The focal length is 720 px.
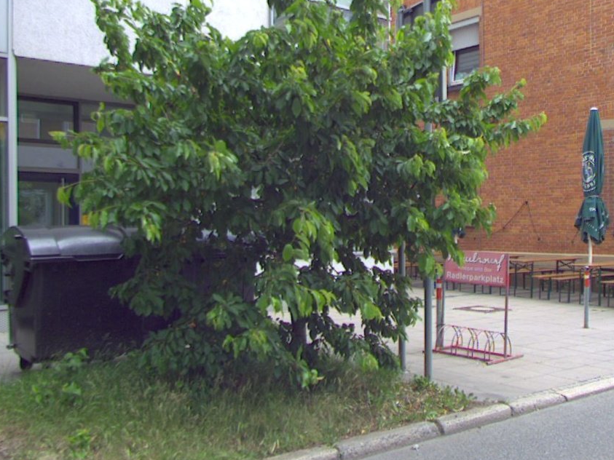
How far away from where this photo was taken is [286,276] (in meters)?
4.90

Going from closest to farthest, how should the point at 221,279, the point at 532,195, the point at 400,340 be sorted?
1. the point at 221,279
2. the point at 400,340
3. the point at 532,195

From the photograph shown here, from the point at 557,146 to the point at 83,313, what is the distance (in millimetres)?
13453

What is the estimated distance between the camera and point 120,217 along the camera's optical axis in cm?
497

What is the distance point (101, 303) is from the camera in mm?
6901

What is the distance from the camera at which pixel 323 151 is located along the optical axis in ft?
17.2

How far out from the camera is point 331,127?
208 inches

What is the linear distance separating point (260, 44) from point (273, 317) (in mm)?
2036

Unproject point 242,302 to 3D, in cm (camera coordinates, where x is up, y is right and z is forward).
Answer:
(-49, -46, 515)

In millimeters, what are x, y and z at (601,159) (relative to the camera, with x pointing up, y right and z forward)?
(1339, 5836, 14328)

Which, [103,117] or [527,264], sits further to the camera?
[527,264]

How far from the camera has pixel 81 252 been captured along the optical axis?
22.0ft

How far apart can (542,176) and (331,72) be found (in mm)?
13395

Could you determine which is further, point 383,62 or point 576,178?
point 576,178

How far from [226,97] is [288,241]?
1203mm

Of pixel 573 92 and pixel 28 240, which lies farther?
pixel 573 92

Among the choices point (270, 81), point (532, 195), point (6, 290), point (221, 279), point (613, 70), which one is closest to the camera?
point (270, 81)

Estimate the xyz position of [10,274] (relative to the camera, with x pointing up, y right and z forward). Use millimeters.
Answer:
(-404, -2807, 6855)

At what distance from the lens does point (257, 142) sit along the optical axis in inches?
240

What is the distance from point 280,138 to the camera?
5.74 meters

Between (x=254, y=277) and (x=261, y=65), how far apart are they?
1484 mm

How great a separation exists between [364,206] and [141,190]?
1.77 meters

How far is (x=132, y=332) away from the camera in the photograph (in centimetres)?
708
